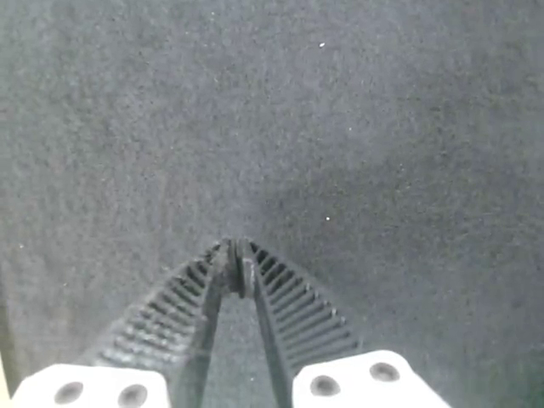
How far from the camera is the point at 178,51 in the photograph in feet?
0.469

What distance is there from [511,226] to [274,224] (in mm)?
84

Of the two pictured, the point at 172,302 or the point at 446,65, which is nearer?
the point at 172,302

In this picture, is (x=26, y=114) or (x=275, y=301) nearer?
(x=275, y=301)

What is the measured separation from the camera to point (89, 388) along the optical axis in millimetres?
71

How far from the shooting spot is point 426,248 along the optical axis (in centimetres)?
14.0

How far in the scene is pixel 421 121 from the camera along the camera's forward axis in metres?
0.138

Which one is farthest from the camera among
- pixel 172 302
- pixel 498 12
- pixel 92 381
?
pixel 498 12

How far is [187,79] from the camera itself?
143 millimetres

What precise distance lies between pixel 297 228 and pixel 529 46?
0.103m

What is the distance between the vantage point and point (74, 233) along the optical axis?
0.148 meters

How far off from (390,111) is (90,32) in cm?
11.5

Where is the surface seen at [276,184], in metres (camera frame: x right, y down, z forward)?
(0.004, -0.005, 0.142)

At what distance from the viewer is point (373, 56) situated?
0.138 meters

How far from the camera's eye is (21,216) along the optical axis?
0.491ft

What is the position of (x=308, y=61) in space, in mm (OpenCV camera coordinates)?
(15, -49, 140)

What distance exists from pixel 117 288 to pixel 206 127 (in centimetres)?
7.0

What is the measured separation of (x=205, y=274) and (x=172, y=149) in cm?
5.6

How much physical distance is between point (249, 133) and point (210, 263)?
53 millimetres

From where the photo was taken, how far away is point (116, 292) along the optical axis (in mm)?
148

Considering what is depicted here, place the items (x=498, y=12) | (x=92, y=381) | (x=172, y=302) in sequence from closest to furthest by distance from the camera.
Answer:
(x=92, y=381)
(x=172, y=302)
(x=498, y=12)

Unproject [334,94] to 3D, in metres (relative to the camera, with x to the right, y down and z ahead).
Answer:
(0.024, -0.037, 0.140)
